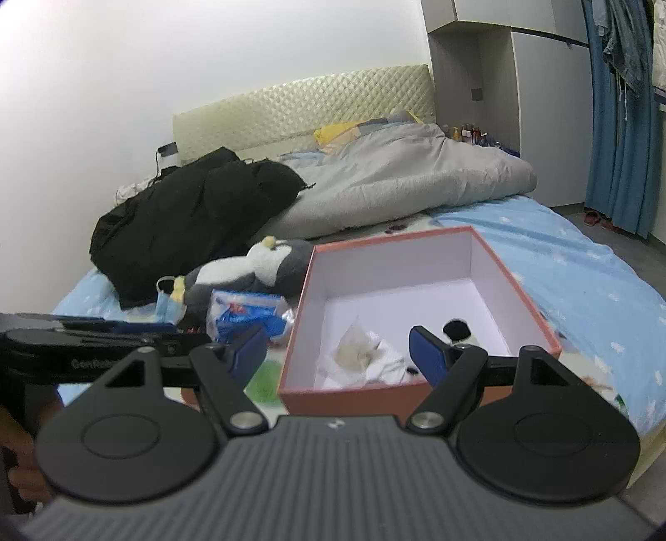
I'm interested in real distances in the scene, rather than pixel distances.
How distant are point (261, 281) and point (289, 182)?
306mm

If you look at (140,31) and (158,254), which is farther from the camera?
(140,31)

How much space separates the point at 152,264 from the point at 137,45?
7.024 ft

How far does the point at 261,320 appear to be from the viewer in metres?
0.516

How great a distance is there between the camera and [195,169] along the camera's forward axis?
2.928ft

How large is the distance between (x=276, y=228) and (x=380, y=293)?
32.6 cm

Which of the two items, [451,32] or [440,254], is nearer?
[440,254]

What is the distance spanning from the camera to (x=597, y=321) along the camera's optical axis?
40.0 centimetres

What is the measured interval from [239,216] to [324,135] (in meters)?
1.143

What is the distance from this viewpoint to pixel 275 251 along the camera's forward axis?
62.5cm

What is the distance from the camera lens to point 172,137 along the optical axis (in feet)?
6.433

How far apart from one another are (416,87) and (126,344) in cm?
214.6

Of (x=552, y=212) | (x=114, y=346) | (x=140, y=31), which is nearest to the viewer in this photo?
(x=114, y=346)

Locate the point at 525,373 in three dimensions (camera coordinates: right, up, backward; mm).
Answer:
(50, -31, -68)

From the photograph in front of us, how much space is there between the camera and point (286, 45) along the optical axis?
5.670ft

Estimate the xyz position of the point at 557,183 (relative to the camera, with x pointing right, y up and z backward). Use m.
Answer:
(1.554, 0.524, -1.746)

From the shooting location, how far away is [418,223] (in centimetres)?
85.8

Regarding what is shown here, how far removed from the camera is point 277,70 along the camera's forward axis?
181.3 centimetres

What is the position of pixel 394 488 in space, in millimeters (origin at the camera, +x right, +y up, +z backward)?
(9, -37, -38)

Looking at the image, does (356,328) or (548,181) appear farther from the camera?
(548,181)

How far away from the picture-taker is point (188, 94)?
1.823 meters

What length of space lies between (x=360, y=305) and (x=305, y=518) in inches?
22.40

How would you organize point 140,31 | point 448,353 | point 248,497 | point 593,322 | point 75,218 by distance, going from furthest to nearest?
1. point 140,31
2. point 75,218
3. point 593,322
4. point 448,353
5. point 248,497
